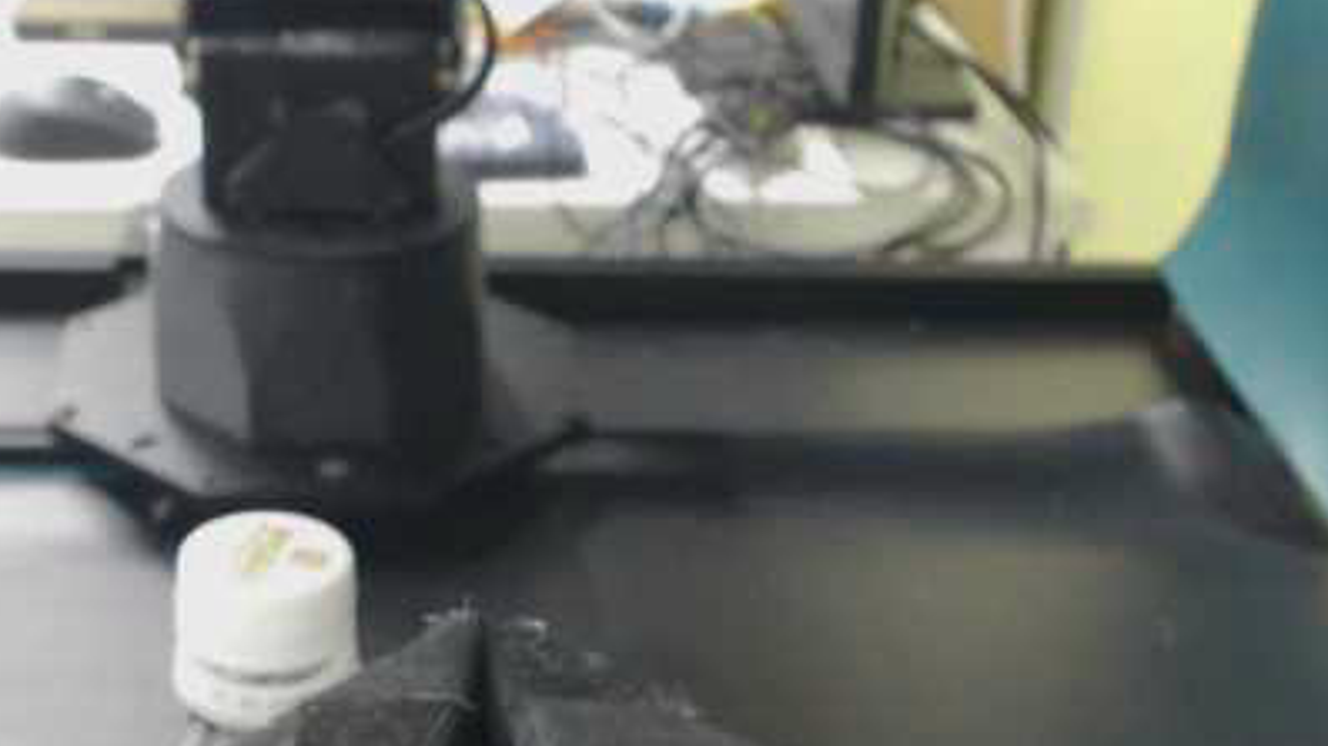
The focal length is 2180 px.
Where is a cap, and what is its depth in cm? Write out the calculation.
Pixel: (265, 617)
Endpoints: (173, 637), (357, 630)
Span in the image = sqrt((357 - 173)^2 + (637 - 630)^2) = 184 px
Real span: about 3.3 cm
Depth = focal length * real span / span in the image = 2180 * 3.3 / 184 = 39.1 cm
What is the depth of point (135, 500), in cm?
73.8
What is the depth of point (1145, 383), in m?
0.859
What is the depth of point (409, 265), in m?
0.671
